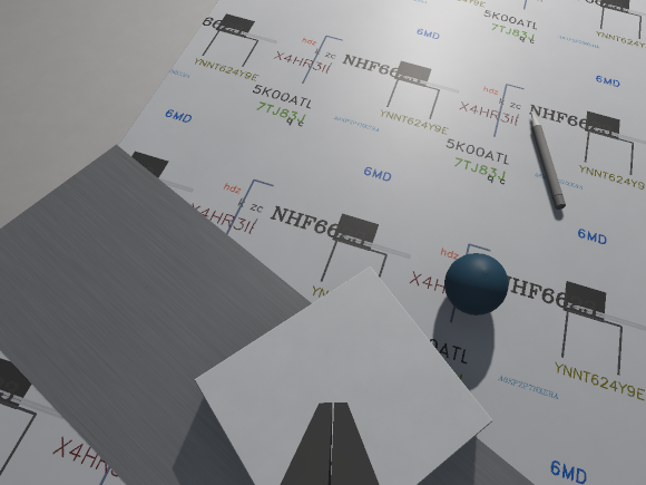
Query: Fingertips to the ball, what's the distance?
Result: 23.5 cm
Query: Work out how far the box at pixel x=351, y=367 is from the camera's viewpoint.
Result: 35.8 cm
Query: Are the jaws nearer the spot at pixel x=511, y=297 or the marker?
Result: the spot at pixel x=511, y=297
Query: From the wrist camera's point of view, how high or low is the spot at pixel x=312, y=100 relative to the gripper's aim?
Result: up: 13.1 cm
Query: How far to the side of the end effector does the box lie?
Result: right: 1.0 cm
